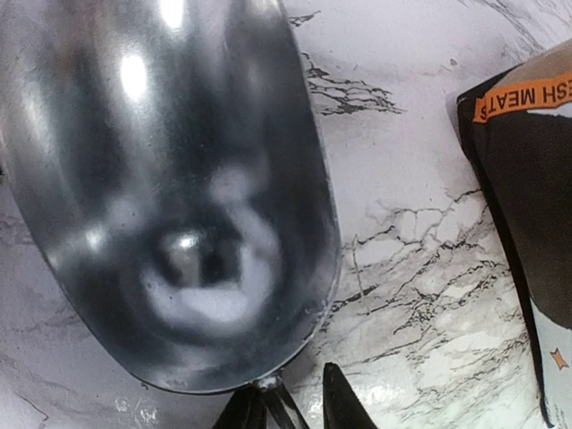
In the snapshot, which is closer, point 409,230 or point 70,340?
point 70,340

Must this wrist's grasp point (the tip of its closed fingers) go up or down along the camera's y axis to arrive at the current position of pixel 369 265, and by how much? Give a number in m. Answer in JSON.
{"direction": "up", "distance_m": 0.036}

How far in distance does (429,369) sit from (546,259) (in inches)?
2.72

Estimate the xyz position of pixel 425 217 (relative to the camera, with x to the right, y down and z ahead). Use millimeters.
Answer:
(56, -1, 117)

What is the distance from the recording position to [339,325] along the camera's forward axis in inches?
4.11

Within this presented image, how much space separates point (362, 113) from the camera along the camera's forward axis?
113mm

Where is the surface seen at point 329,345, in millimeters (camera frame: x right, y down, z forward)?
(14, 45, 103)

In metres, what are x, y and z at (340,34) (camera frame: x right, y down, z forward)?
(0.021, -0.082, 0.114)

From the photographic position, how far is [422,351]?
0.113 m

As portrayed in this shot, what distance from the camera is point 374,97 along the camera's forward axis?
4.53 inches

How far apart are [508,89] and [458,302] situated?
0.097 metres

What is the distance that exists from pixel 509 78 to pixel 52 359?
22.3cm

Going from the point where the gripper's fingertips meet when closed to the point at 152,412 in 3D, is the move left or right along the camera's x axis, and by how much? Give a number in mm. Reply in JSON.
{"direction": "left", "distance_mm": 51}

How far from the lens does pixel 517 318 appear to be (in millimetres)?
130

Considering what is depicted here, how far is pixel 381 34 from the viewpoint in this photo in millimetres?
120

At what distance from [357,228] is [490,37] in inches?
6.64

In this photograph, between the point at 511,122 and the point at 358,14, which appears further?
the point at 358,14

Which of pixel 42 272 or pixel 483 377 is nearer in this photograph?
pixel 42 272

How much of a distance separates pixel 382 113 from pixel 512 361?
0.507 ft

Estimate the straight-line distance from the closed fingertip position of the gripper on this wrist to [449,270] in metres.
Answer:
0.079

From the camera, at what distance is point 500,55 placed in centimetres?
14.5

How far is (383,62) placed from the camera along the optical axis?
0.118 metres

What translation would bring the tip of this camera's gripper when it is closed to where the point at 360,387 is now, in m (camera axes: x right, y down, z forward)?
(0.026, 0.013, 0.012)

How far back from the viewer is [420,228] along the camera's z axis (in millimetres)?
116

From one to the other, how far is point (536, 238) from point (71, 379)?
187mm
